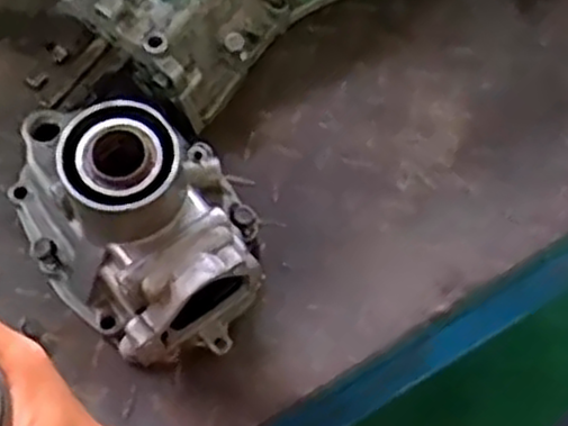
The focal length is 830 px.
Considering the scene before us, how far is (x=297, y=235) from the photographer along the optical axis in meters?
0.569

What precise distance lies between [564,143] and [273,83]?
21.4 centimetres

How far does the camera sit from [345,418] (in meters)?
1.050

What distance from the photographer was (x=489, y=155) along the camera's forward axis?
1.986ft

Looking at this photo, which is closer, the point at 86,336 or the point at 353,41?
the point at 86,336

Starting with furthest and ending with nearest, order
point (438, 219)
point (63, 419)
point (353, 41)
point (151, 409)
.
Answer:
point (353, 41) → point (438, 219) → point (151, 409) → point (63, 419)

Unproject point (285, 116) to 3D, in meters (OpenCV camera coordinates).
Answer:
(0.000, -0.071, 0.621)

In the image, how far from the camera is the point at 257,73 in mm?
633

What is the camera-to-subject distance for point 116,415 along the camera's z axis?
20.13 inches

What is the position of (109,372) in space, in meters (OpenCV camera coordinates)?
(-0.111, 0.102, 0.523)

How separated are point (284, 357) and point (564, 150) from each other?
25.0cm

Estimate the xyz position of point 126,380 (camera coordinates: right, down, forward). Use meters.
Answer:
(-0.100, 0.107, 0.523)

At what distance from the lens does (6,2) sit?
642 millimetres

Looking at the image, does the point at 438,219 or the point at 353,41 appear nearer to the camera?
the point at 438,219

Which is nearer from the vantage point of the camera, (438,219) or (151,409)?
(151,409)

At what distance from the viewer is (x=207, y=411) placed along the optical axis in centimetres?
52.0

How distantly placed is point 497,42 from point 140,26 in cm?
27.2

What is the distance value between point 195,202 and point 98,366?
0.435ft

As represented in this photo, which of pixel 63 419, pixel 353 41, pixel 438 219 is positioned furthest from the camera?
pixel 353 41

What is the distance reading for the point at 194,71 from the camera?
1.851 ft

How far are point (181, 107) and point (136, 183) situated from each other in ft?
0.504

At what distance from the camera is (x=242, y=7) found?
2.031 ft

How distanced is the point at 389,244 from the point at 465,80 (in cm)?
14.9
